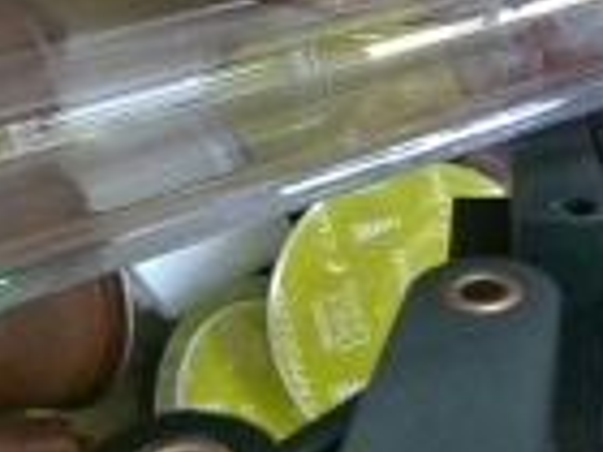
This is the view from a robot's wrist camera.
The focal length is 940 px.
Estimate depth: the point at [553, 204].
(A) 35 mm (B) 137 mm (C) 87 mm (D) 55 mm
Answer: C
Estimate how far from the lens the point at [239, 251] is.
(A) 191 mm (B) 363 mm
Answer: A
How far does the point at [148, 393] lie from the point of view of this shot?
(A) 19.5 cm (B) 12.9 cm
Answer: A
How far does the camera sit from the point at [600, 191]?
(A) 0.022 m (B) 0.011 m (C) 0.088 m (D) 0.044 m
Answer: C
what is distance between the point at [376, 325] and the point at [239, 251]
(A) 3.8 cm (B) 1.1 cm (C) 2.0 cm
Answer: A
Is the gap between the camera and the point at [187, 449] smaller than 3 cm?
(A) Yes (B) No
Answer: B
